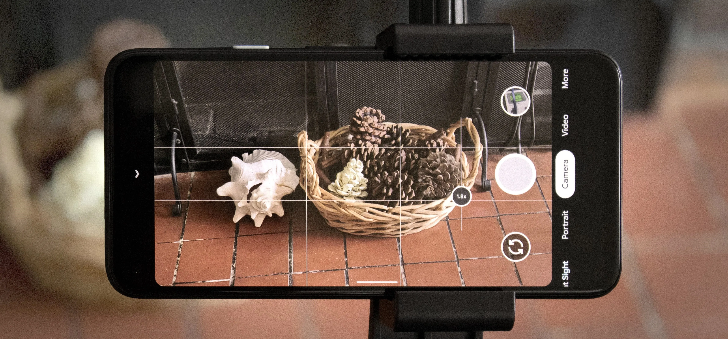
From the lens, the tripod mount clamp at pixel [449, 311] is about 16 centimetres away.
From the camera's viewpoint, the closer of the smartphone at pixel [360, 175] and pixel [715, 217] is the smartphone at pixel [360, 175].
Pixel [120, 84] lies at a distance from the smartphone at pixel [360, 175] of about 8 centimetres.
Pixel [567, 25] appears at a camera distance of 21 centimetres.
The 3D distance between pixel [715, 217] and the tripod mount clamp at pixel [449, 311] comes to 13 centimetres.
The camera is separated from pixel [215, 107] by 16 centimetres.
